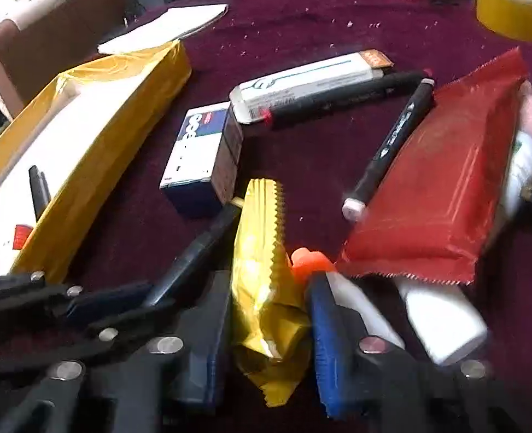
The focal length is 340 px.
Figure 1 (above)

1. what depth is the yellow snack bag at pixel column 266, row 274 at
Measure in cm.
10.5 cm
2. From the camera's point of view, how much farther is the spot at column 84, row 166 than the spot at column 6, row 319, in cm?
10.2 cm
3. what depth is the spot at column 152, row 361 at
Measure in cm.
7.2 cm
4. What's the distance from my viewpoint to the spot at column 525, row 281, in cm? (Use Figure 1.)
13.2 cm
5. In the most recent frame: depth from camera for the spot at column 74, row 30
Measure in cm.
115.5 cm
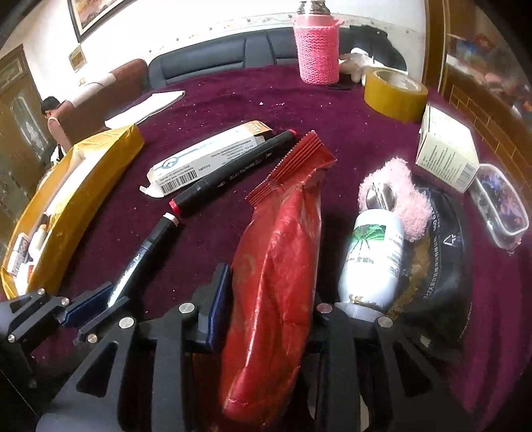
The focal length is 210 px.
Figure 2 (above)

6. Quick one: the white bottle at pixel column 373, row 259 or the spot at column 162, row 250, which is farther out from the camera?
the spot at column 162, row 250
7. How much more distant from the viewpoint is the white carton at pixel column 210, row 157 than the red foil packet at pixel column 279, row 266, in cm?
11.4 cm
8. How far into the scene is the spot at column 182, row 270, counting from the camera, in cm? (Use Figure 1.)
16.6 cm
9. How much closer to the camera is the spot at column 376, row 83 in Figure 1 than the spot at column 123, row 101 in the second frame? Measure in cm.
86.5 cm
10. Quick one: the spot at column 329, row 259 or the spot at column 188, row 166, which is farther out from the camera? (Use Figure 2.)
the spot at column 188, row 166
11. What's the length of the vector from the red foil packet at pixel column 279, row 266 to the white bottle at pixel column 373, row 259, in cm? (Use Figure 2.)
5.2 cm
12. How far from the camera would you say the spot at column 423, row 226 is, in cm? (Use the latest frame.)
10.0 cm
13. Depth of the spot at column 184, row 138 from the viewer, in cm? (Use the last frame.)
25.2 cm
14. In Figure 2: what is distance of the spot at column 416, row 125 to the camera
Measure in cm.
20.3 cm
